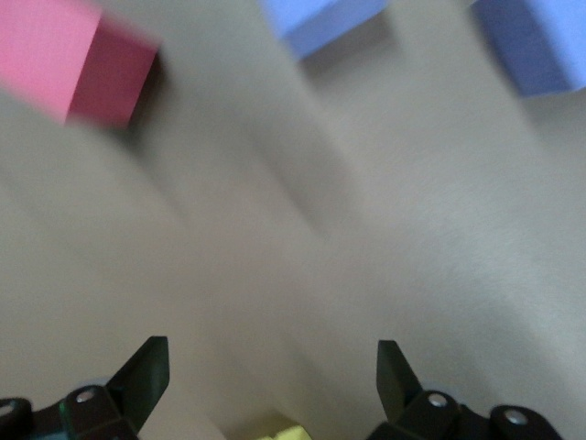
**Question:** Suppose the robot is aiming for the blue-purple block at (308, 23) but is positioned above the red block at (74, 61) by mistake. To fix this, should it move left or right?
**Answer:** right

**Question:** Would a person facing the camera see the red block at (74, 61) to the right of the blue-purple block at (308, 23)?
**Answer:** yes

